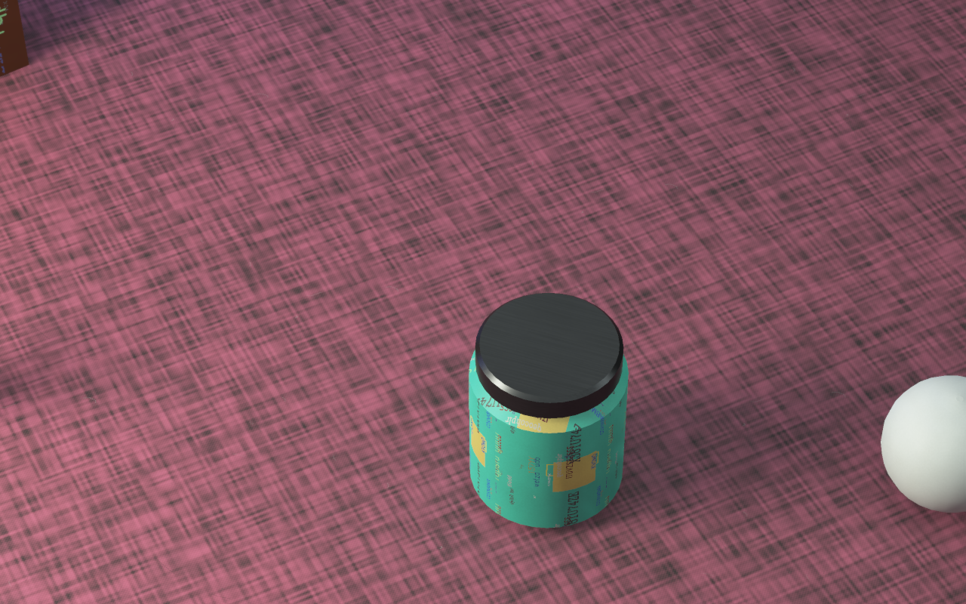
**Question:** Tell me how far into the scene the jar at (x=547, y=410) sits, measured from the camera. Answer in a sentence.
**Answer:** In this image, the depth of the jar at (x=547, y=410) is roughly 1.17 meters.

**Question:** how far away is pixel (x=721, y=1) from the camera in this shot
Tell me briefly.
**Answer:** The distance between the lens and pixel (x=721, y=1) is 1.51 meters.

**Question:** Camera distance of pixel (x=579, y=252)? Answer in a sentence.
**Answer:** From where the picture was taken, pixel (x=579, y=252) is about 1.37 meters away.

**Question:** What is the distance between the camera and pixel (x=555, y=473)? Tell me briefly.
**Answer:** Looking through the camera, pixel (x=555, y=473) is about 1.20 meters away.

**Question:** Estimate the distance from the camera to pixel (x=579, y=262). Tell me briefly.
**Answer:** Along the camera's viewing axis, pixel (x=579, y=262) is 1.36 meters out.

**Question:** distance from pixel (x=721, y=1) to pixel (x=706, y=127)? Tell me briefly.
**Answer:** The distance separating pixel (x=721, y=1) and pixel (x=706, y=127) is roughly 0.11 meters.

**Question:** Between pixel (x=579, y=252) and the jar at (x=547, y=410), how far is it? Answer in a sentence.
**Answer:** Between the jar at (x=547, y=410) and pixel (x=579, y=252), the distance is 0.21 meters.

**Question:** Depth estimate for pixel (x=706, y=127), please. Tell me briefly.
**Answer:** The z-distance from the camera to pixel (x=706, y=127) is 1.44 meters.

